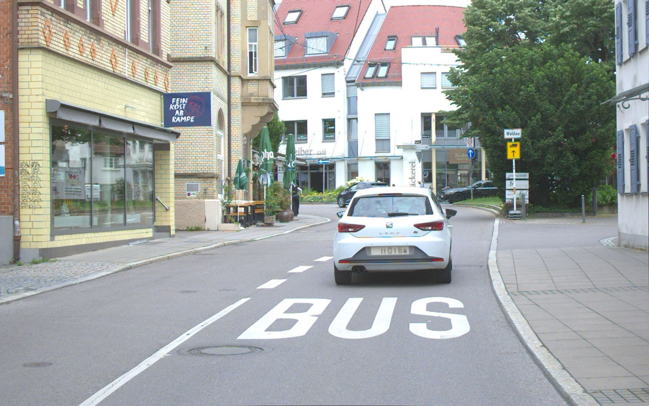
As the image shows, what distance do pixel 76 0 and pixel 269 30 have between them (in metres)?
19.9

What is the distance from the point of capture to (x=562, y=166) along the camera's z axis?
139ft

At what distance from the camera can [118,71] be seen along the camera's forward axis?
26.2 meters

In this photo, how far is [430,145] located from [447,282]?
2248 inches

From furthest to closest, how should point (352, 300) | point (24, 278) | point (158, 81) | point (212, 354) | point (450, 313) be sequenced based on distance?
point (158, 81), point (24, 278), point (352, 300), point (450, 313), point (212, 354)

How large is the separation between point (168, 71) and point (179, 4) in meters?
7.72

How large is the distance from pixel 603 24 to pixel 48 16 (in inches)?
1401

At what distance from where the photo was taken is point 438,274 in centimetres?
1643

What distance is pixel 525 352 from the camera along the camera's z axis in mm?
10585

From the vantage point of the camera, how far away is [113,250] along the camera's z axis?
82.5ft

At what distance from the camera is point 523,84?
1623 inches

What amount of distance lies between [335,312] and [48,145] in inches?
400

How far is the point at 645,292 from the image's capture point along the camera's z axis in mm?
14592

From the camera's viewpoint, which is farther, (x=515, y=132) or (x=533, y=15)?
(x=533, y=15)

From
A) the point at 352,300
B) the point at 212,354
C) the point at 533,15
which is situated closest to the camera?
the point at 212,354

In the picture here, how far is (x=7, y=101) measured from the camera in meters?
22.2

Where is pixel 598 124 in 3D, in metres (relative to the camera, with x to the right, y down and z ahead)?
(9.80, -2.62, 41.14)

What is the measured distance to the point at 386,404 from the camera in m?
8.14

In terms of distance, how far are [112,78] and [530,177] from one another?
20.0 metres

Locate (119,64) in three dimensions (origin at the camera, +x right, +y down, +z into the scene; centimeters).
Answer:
(-464, -307, 2652)

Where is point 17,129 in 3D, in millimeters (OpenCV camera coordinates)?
(-5832, -1319, 22121)

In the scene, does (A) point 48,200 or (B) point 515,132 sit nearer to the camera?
(A) point 48,200

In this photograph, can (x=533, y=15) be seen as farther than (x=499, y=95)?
Yes
